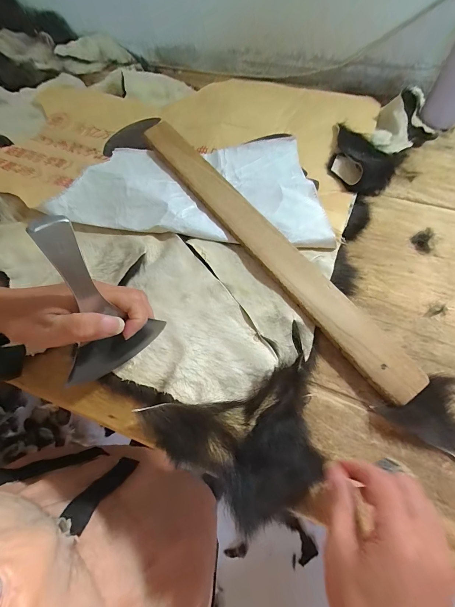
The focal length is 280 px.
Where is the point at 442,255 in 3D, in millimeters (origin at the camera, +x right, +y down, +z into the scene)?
(273, -60, 357)

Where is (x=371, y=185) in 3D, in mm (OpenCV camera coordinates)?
(206, -168, 403)

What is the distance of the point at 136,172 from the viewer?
0.408 meters

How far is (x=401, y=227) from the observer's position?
38.4 cm

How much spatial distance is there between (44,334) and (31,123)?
1.869 ft

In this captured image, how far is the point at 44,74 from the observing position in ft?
1.985

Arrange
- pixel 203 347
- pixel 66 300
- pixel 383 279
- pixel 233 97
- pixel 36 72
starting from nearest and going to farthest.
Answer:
1. pixel 66 300
2. pixel 203 347
3. pixel 383 279
4. pixel 233 97
5. pixel 36 72

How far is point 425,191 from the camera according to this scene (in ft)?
1.359

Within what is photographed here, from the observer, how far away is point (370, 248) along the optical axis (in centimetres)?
36.7

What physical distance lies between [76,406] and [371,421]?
0.973 feet

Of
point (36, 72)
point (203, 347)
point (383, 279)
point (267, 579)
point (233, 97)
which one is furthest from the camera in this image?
point (267, 579)

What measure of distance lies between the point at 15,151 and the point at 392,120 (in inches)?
24.71

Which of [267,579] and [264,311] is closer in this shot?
[264,311]

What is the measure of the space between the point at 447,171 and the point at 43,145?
67.0 centimetres

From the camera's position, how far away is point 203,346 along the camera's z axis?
0.307m

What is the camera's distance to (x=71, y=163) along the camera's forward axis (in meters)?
0.456

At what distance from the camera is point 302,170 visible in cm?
42.0

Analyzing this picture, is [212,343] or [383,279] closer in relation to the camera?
[212,343]

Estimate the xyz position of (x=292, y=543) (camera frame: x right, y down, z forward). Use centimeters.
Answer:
(21.3, 78.4, 92.0)

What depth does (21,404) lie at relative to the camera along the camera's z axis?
1.192m

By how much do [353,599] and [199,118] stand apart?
23.43 inches

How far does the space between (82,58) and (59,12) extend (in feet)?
0.258

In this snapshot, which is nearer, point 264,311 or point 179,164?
point 264,311
